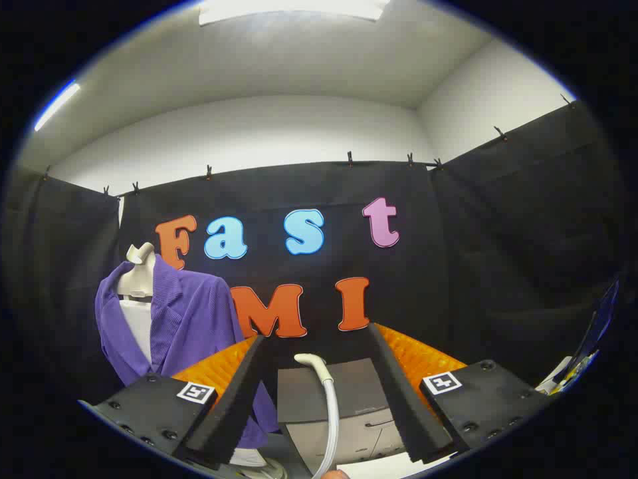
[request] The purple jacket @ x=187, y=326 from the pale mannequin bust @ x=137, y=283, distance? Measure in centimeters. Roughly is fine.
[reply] 18cm
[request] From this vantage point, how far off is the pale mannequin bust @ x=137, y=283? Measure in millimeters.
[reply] 370mm
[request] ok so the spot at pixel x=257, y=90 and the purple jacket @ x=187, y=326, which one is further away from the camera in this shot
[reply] the spot at pixel x=257, y=90
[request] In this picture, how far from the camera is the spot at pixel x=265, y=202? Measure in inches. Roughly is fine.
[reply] 44in
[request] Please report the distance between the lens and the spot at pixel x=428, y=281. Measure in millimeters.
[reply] 1101mm
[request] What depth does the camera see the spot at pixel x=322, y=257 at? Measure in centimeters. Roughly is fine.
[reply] 107cm
